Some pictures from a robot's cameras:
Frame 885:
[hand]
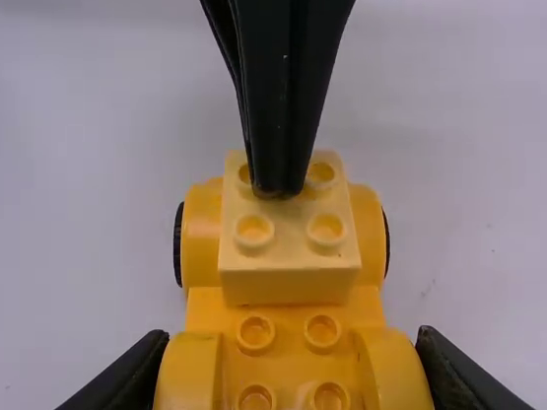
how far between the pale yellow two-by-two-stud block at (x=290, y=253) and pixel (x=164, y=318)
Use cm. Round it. 5
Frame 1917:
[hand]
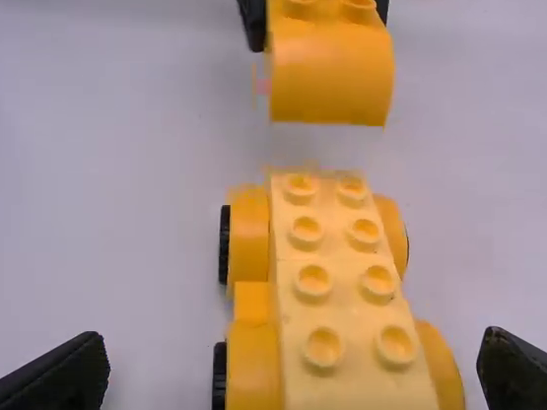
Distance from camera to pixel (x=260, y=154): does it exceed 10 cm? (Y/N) Y
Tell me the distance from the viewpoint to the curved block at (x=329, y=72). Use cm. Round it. 10
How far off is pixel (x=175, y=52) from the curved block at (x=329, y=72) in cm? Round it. 17
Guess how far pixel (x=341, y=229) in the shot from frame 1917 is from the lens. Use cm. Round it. 11
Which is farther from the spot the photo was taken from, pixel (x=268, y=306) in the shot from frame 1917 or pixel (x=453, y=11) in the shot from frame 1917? pixel (x=453, y=11) in the shot from frame 1917
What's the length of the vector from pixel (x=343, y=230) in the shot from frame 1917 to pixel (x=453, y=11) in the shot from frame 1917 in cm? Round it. 37
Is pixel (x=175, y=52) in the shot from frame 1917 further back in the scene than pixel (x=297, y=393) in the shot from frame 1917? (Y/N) Y
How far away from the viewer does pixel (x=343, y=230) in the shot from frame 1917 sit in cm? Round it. 11
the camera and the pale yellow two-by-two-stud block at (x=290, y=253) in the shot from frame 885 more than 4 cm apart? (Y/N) Y
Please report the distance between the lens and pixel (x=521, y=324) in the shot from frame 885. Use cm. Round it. 12
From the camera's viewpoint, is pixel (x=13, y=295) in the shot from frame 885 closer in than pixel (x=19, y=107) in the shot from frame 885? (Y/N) Y
